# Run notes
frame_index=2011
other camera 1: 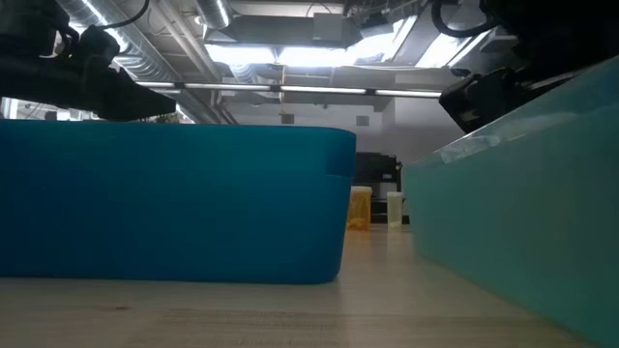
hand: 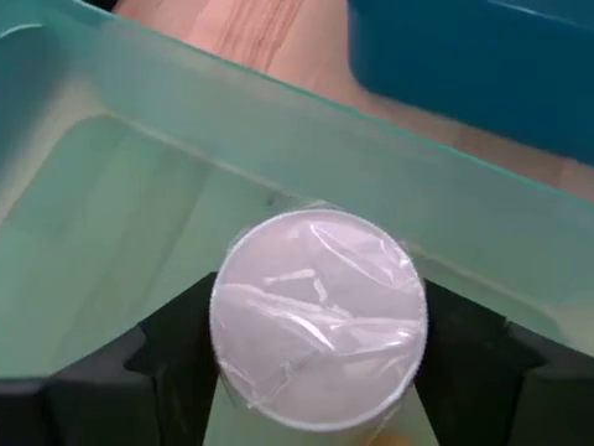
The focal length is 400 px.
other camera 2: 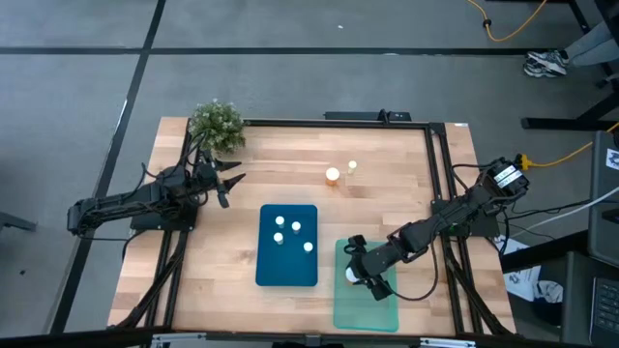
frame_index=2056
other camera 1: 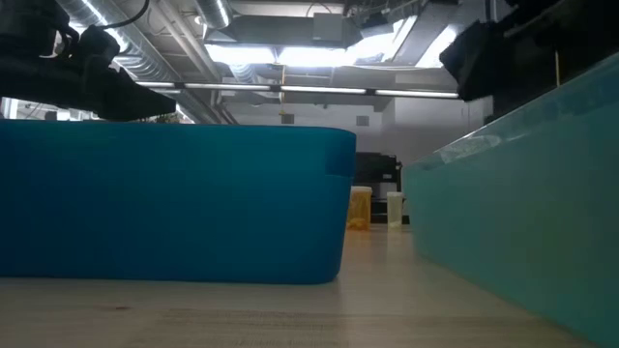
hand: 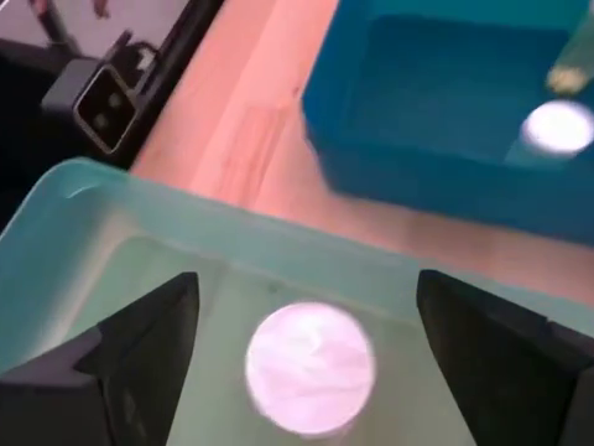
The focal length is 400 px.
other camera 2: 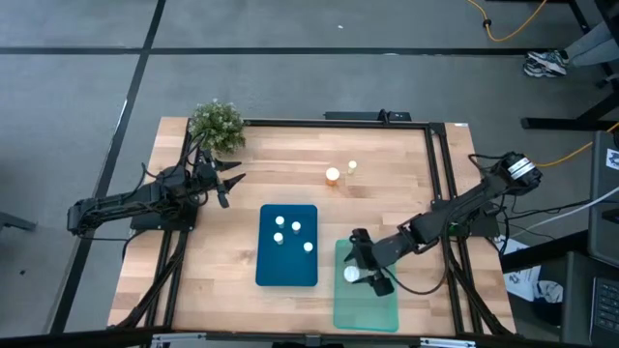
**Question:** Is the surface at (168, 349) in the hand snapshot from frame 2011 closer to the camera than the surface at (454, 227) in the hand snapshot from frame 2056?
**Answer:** Yes

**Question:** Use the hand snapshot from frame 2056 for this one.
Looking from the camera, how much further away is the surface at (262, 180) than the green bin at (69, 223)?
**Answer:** Roughly 4.8 centimeters

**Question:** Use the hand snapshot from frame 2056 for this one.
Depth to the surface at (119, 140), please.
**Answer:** Roughly 26.7 centimeters

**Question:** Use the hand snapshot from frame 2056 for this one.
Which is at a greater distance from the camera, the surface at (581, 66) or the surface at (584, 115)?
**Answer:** The surface at (581, 66)

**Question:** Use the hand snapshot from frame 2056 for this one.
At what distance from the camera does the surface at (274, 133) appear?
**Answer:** Roughly 28.8 centimeters

